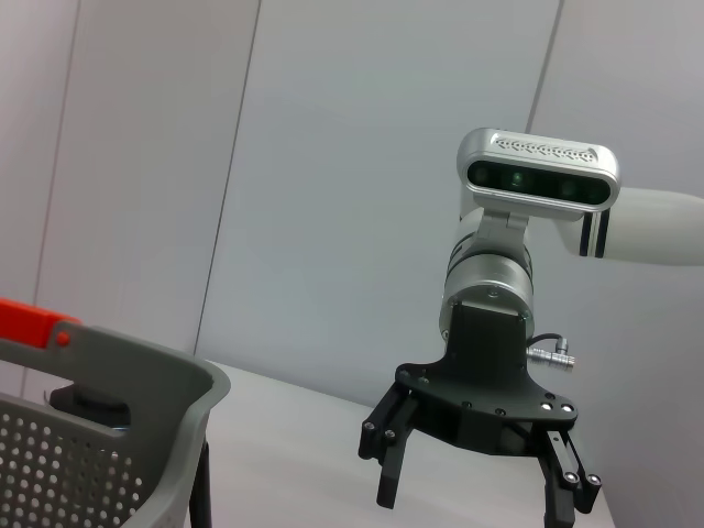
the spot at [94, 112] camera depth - 24.0 inches.
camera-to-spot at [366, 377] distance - 36.5 inches.
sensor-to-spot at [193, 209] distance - 33.7 inches.
